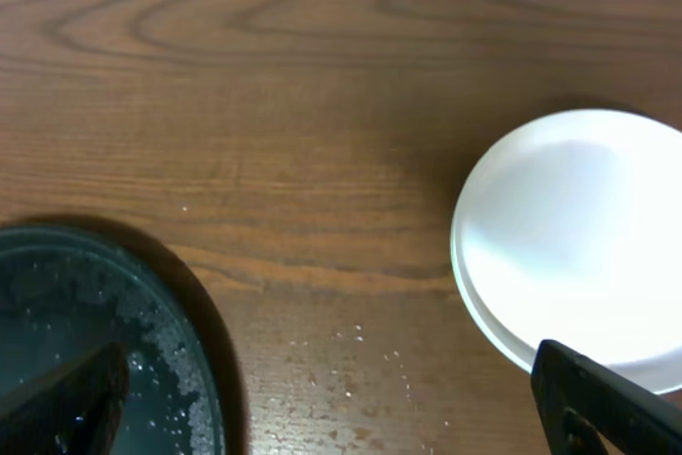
end effector approach offset of the plates located at <598, 240> = 7.3 inches
the plates located at <598, 240> sideways correction = 7.5 inches to the right
